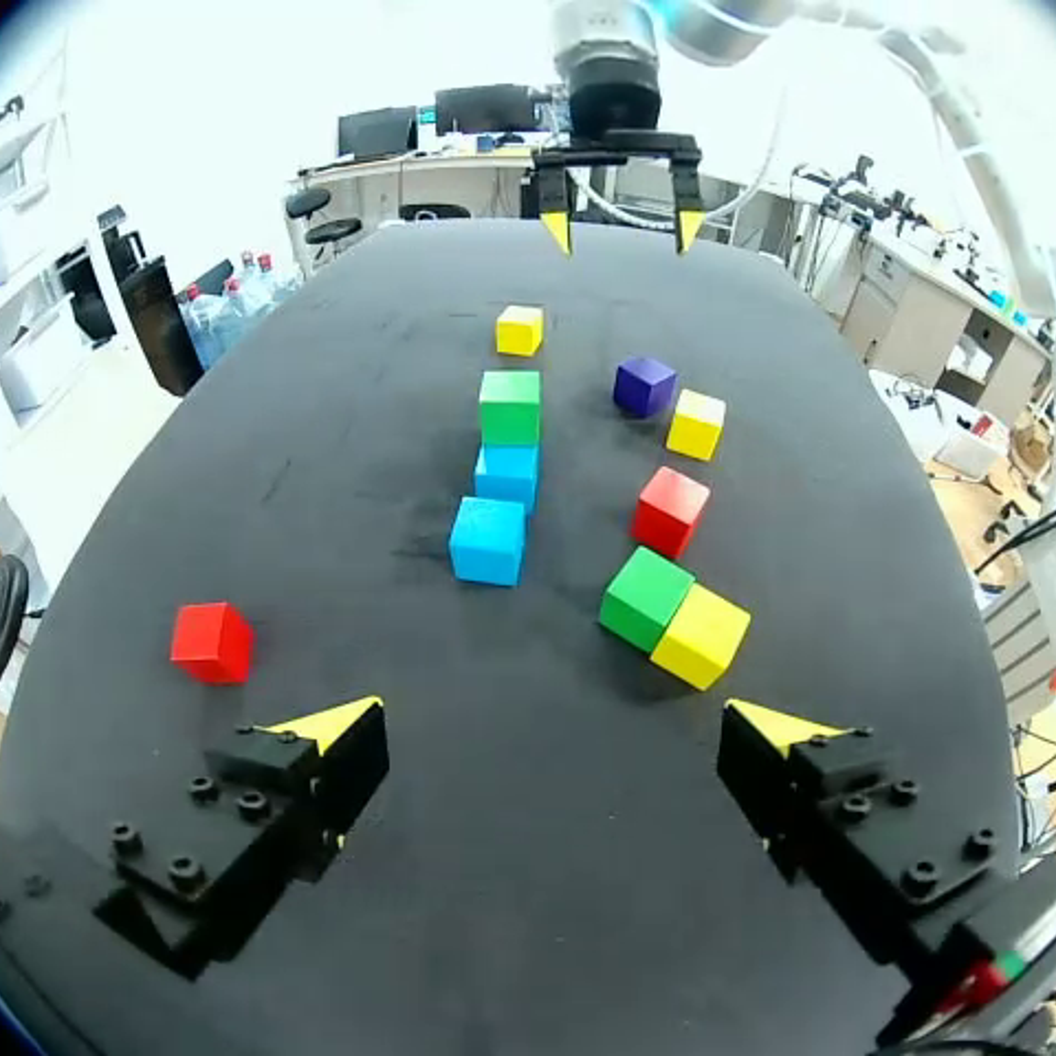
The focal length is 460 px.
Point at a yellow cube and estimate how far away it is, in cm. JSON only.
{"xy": [702, 636], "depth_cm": 18.3}
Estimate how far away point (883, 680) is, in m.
0.198
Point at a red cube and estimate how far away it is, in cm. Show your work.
Position in the image: (674, 500)
Opposite edges: (639, 498), (696, 526)
Size in pixels = sqrt((696 - 639)^2 + (526 - 498)^2) = 64 px
Physical size: about 3.2 cm
Distance = focal length * physical size / size in pixels = 460 * 3.2 / 64 = 23.0 cm
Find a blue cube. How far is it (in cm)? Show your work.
Position in the image: (489, 533)
Opposite edges: (482, 580), (492, 500)
Size in pixels = sqrt((492 - 482)^2 + (580 - 500)^2) = 81 px
Physical size: about 3.9 cm
Distance = focal length * physical size / size in pixels = 460 * 3.9 / 81 = 22.1 cm
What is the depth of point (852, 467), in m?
0.301
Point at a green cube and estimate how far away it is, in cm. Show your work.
Position in the image: (645, 595)
Opposite edges: (620, 637), (666, 559)
Size in pixels = sqrt((666 - 620)^2 + (637 - 559)^2) = 91 px
Physical size: about 4.1 cm
Distance = focal length * physical size / size in pixels = 460 * 4.1 / 91 = 20.7 cm
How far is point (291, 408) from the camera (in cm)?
31.2
